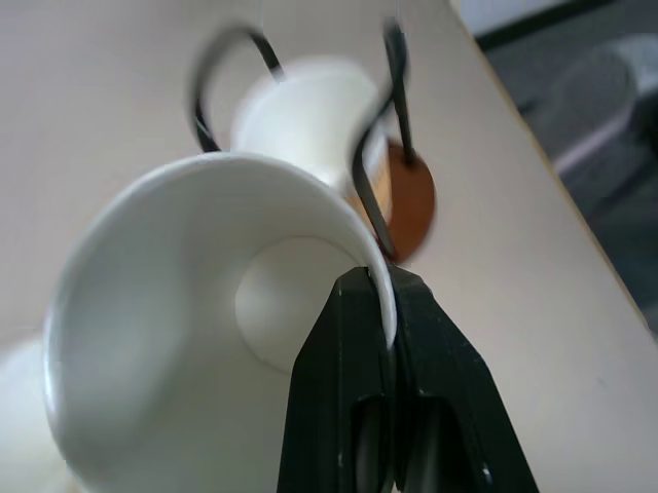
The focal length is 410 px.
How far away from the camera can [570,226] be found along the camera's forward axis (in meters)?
0.231

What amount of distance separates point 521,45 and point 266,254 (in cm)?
101.7

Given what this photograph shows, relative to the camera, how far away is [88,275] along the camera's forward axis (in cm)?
7.6

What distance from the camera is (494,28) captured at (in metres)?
0.905

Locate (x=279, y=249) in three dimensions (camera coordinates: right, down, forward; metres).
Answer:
(-0.017, 0.000, 0.139)

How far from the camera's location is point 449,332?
66 millimetres

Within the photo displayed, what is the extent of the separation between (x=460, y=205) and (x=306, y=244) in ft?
0.479

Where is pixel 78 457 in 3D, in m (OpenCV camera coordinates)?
(-0.044, 0.037, 0.070)

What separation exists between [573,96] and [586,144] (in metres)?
0.044

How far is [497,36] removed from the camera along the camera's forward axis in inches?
36.10

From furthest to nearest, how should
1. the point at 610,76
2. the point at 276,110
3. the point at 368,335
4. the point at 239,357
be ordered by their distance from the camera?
the point at 610,76 → the point at 276,110 → the point at 239,357 → the point at 368,335

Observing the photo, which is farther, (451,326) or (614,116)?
(614,116)

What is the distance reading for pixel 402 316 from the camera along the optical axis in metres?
0.068

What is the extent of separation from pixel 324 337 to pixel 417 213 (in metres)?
0.195

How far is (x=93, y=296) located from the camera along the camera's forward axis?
79 mm

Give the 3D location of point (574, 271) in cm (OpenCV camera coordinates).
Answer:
(13.6, 1.2, 22.4)

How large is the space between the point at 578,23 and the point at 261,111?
1.002 metres

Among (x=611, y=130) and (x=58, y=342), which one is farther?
(x=611, y=130)

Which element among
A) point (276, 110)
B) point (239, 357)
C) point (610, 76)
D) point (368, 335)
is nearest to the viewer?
point (368, 335)

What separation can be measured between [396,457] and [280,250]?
0.281 feet

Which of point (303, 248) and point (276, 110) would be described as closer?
point (303, 248)

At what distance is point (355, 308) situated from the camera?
0.070m

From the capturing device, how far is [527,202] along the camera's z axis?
0.789 feet
